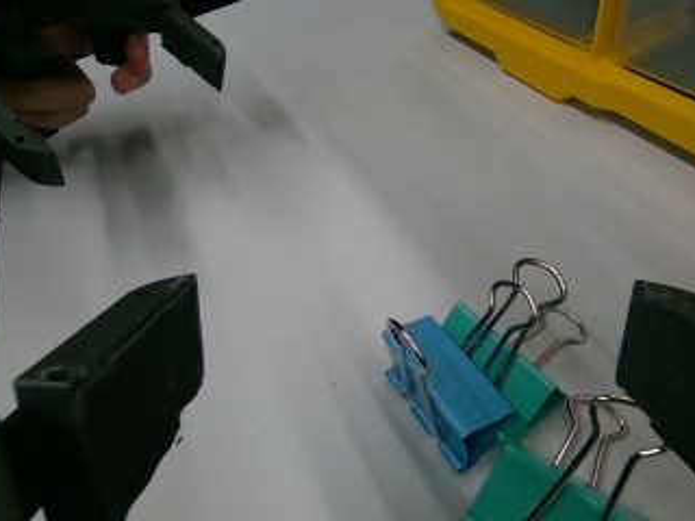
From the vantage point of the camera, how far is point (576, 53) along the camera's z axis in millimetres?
237

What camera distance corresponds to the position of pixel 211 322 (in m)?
0.206

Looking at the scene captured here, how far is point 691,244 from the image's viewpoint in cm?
17.8

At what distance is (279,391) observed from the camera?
0.177 m

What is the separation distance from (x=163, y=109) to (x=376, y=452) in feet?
0.963

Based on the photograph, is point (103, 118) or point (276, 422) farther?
point (103, 118)

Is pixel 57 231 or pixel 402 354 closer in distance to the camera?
pixel 402 354

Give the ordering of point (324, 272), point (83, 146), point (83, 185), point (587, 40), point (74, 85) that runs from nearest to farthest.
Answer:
point (324, 272) → point (587, 40) → point (74, 85) → point (83, 185) → point (83, 146)

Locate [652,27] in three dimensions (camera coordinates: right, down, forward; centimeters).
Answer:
(13.1, -10.1, 19.8)

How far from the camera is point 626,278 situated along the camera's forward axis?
175 millimetres

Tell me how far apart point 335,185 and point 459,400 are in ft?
0.474

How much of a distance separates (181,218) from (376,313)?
13.0 cm

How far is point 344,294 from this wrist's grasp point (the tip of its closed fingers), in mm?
89

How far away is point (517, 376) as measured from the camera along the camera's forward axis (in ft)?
0.461

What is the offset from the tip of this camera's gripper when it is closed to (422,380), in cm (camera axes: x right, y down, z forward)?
(0.7, 2.5, 1.1)

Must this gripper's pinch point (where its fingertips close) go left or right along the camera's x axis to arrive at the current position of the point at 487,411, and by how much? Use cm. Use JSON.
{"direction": "right", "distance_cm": 2.7}

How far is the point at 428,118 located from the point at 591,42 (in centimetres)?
8.9

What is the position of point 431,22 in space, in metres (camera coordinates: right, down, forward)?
(0.062, -0.176, 0.347)

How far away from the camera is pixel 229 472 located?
161 mm

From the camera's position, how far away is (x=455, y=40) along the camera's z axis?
322 mm

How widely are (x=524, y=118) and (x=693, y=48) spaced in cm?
8.0

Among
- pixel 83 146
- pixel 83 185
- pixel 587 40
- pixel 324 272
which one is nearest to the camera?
pixel 324 272

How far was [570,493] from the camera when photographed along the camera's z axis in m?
0.116

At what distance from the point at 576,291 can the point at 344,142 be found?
15.3 cm

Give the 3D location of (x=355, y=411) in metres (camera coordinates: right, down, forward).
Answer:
(0.003, 0.053, 0.165)

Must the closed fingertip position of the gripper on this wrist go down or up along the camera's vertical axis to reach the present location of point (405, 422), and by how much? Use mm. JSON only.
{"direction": "down", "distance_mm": 48}
